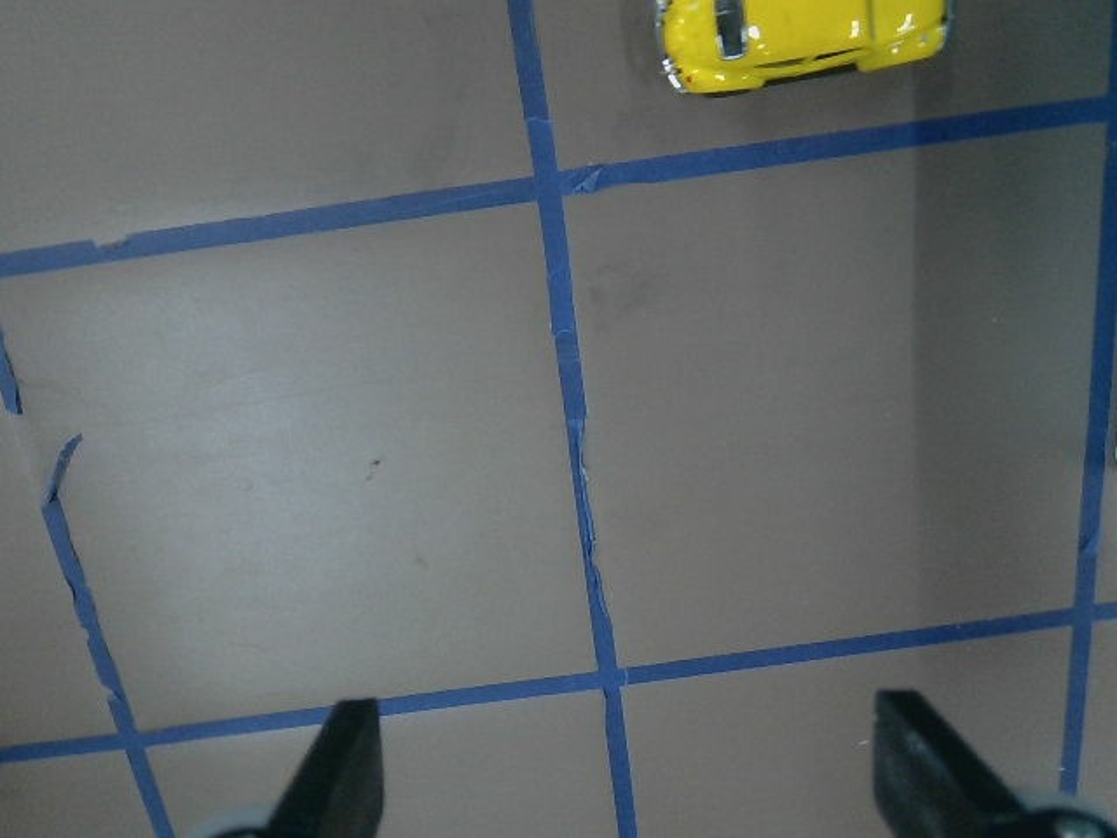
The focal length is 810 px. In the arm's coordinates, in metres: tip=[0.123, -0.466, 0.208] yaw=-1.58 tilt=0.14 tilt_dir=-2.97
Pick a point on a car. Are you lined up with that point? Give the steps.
Car: at (723, 48)
Where the gripper would land: (579, 437)
Offset right in the picture ≈ 0.054 m
Offset up in the picture ≈ 0.155 m
Picture right, in the arm's axes = (cos(yaw), sin(yaw)) = (cos(-1.58), sin(-1.58)) = (-0.009, -1.000)
Picture up, in the arm's axes = (-sin(yaw), cos(yaw)) = (1.000, -0.009)
Move = offset right × picture right + offset up × picture up = 0.054 × (-0.009, -1.000) + 0.155 × (1.000, -0.009) = (0.155, -0.055) m
Goal = tip + move = (0.123, -0.466) + (0.155, -0.055) = (0.278, -0.521) m
Distance to move = √(0.155² + (-0.055)²) = 0.164 m
Lined up (within 0.02 m)? 0.164 ≥ 0.02, so no
